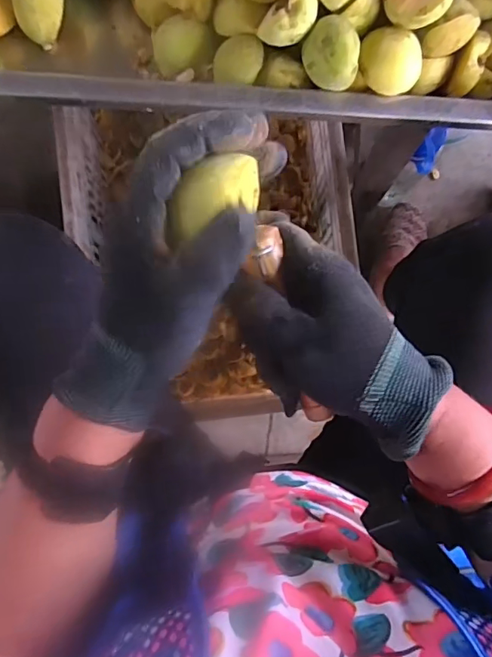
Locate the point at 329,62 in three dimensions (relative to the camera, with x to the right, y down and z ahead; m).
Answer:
(0.072, -0.226, 0.424)

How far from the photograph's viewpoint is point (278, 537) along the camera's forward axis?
0.327 meters

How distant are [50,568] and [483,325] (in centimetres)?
37.8

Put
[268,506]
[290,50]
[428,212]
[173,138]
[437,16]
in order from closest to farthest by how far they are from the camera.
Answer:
[173,138]
[268,506]
[437,16]
[290,50]
[428,212]

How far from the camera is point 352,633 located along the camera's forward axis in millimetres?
250

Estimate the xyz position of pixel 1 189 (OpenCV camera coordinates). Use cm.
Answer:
(-45.4, -25.6, 95.1)

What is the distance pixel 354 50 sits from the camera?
42.0 centimetres

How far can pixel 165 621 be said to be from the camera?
240 millimetres

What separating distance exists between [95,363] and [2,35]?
0.425 meters

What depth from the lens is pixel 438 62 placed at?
17.83 inches

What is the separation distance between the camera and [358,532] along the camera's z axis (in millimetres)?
327

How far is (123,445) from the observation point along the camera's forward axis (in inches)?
10.73

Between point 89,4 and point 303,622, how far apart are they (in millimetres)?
588

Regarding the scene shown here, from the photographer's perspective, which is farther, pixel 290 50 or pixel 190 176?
pixel 290 50

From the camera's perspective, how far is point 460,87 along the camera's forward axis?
1.516 ft

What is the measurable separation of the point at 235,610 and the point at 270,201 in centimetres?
61.0

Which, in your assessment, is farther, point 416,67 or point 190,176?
point 416,67

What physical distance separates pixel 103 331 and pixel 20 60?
16.65 inches

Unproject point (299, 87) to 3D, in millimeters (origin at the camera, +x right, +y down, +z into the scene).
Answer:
(50, -220, 458)

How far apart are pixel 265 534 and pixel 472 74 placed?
0.442m

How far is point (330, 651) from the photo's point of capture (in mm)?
237

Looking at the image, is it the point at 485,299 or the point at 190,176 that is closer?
the point at 190,176

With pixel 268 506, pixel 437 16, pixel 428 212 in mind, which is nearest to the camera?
pixel 268 506
